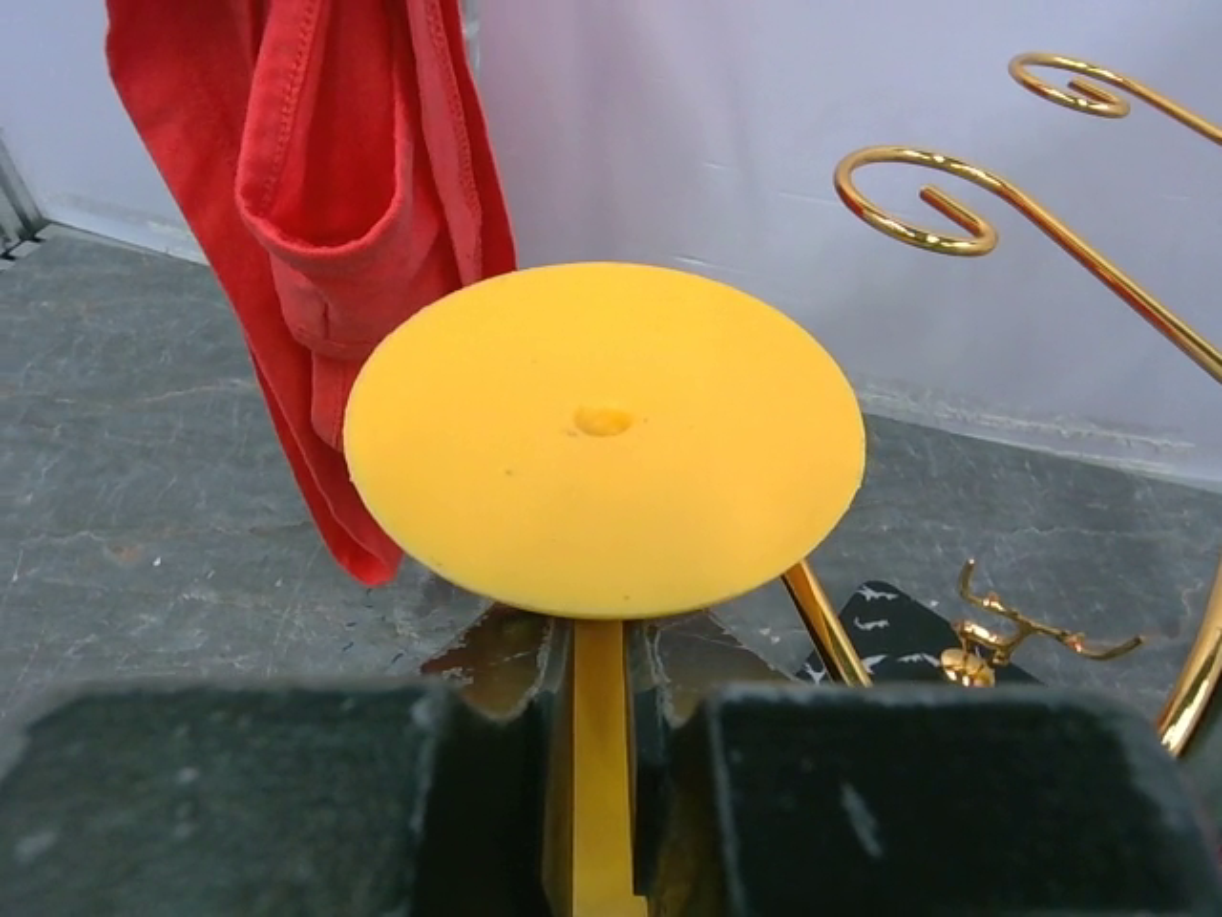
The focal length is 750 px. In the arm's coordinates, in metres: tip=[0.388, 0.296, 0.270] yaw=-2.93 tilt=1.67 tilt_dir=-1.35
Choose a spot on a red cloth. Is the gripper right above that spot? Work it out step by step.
Red cloth: pixel (312, 128)
Spot straight below the gripper: (601, 545)
Error right in the image ~ -0.073 m
Error up in the image ~ 0.087 m
Image right, in the arm's axes = (cos(yaw), sin(yaw)) = (cos(-2.93), sin(-2.93)) = (-0.978, -0.210)
Image up, in the arm's axes = (-sin(yaw), cos(yaw)) = (0.210, -0.978)
Move = error right * image right + error up * image up = -0.073 * (-0.978, -0.210) + 0.087 * (0.210, -0.978) = (0.090, -0.070) m
Goal = tip + move = (0.388, 0.296) + (0.090, -0.070) = (0.478, 0.226) m
Length of the move = sqrt(0.090**2 + (-0.070)**2) = 0.114 m
Lined up (within 0.02 m)? 0.114 >= 0.02, so no
